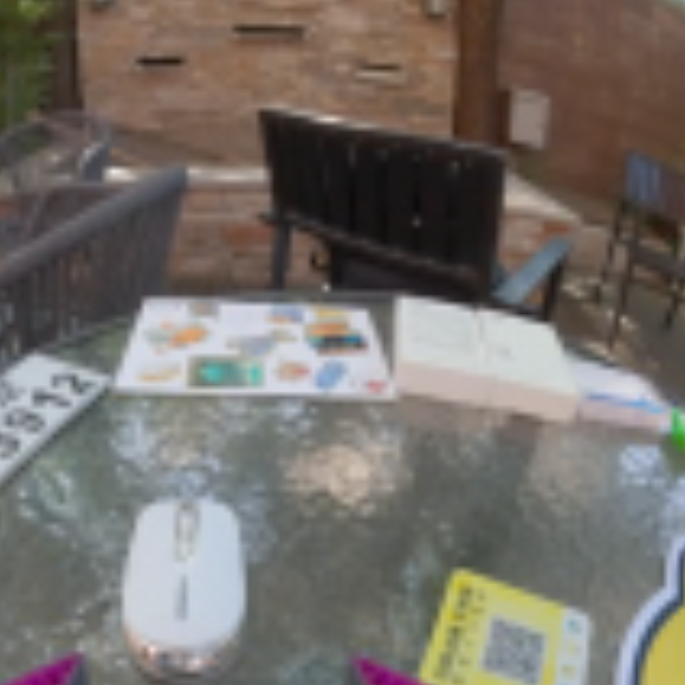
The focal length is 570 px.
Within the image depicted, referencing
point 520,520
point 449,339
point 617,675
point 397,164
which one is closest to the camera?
point 617,675

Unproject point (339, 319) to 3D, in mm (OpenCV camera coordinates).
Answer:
(-2, -21, 517)

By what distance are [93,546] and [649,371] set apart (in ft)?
8.045

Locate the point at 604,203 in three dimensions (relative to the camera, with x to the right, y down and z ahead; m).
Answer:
(2.257, -1.256, 4.303)

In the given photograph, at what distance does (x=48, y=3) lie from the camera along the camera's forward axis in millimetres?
2690

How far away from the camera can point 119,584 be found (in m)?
0.246

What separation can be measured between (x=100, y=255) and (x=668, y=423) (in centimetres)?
64.6

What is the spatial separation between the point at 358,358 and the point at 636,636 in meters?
0.297

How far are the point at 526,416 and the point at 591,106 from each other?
4698 mm

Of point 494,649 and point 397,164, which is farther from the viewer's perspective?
point 397,164

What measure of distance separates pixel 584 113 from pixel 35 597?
498.6 cm

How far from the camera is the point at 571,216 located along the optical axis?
2411 millimetres

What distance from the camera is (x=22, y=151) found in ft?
6.136

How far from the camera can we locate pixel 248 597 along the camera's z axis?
254mm

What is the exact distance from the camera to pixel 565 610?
0.888ft

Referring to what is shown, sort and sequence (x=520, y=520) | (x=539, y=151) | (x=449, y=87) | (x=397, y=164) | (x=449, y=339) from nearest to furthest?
(x=520, y=520)
(x=449, y=339)
(x=397, y=164)
(x=449, y=87)
(x=539, y=151)

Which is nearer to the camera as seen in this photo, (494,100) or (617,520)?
(617,520)

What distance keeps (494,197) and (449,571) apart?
0.692 meters

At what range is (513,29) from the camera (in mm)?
3739

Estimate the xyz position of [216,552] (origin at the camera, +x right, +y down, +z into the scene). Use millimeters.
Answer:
(-57, 97, 245)

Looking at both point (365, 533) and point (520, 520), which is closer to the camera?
point (365, 533)

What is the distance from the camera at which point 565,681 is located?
0.757 ft

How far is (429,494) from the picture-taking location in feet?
1.106
